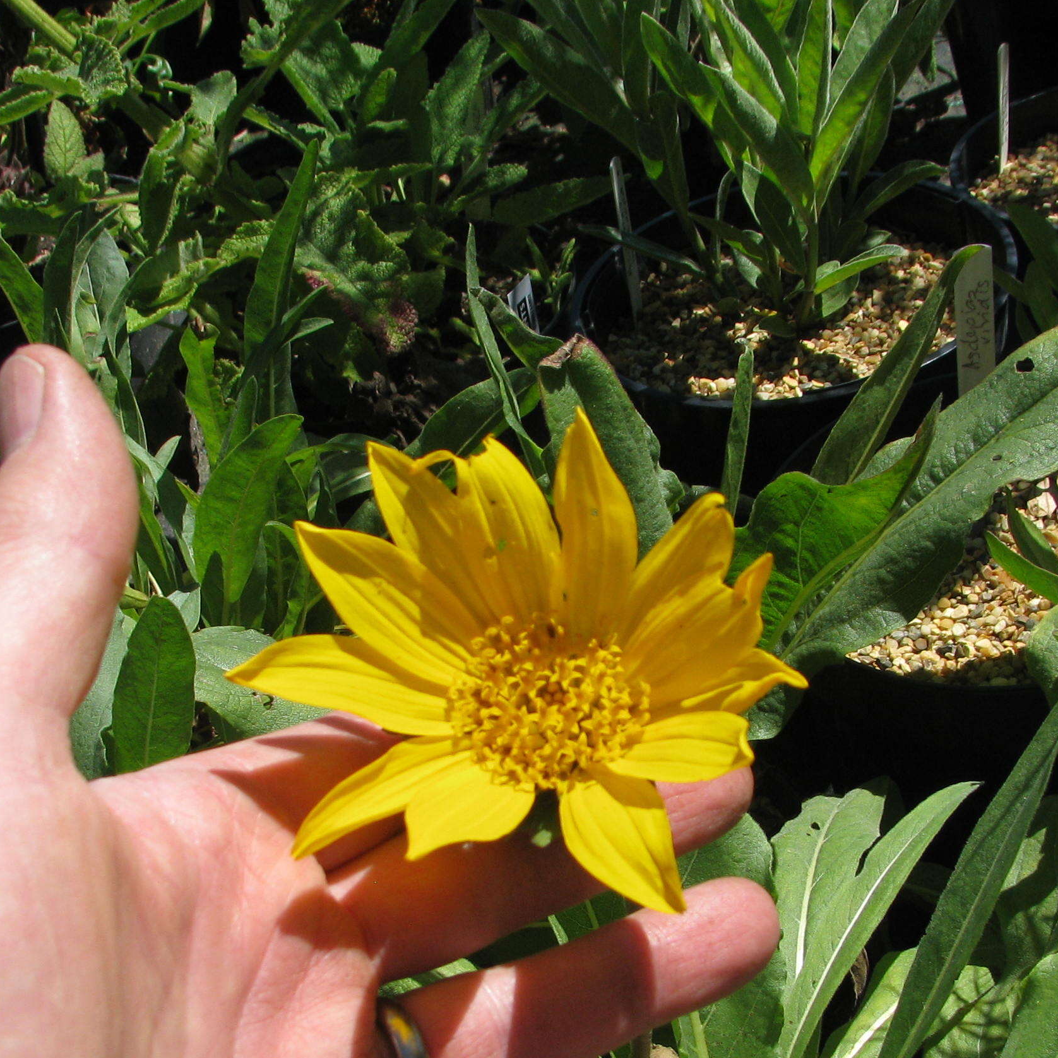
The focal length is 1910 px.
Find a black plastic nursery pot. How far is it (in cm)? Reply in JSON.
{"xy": [789, 413], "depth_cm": 65.0}
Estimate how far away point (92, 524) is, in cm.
38.6
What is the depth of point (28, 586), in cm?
37.4
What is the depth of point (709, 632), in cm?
37.4
